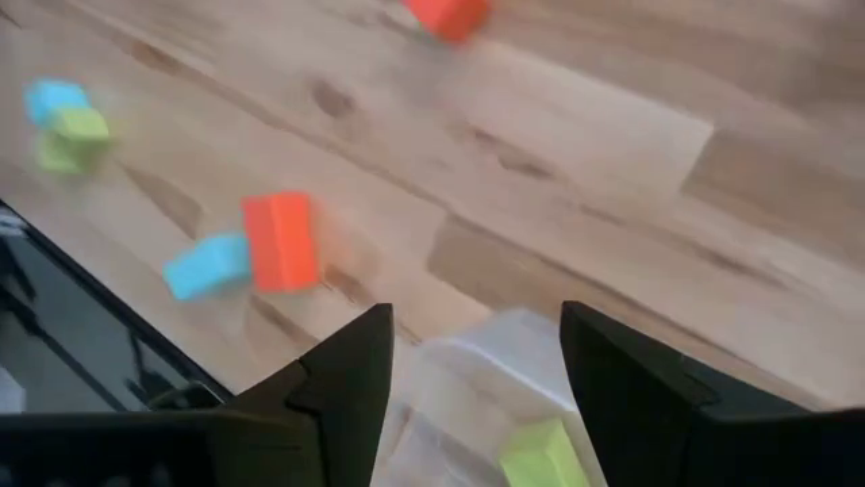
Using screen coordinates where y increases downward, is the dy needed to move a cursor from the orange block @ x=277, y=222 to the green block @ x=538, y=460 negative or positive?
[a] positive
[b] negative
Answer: a
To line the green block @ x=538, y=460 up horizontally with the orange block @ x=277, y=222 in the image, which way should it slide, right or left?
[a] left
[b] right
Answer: a
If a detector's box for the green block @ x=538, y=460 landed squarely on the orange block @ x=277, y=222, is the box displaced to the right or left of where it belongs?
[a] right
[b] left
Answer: b
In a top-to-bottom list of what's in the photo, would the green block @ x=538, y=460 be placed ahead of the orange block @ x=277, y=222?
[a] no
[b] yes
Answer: a
